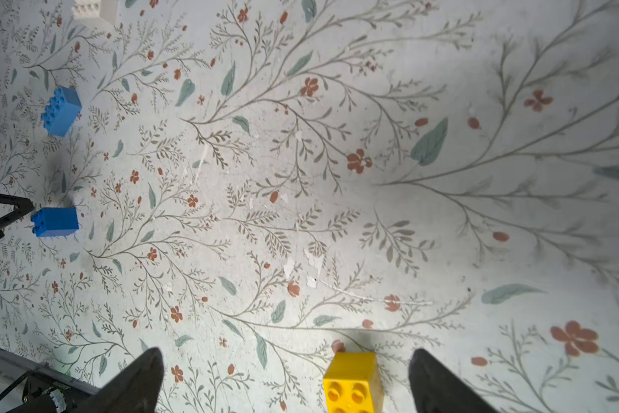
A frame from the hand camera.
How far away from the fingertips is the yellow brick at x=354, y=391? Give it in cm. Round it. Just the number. 9
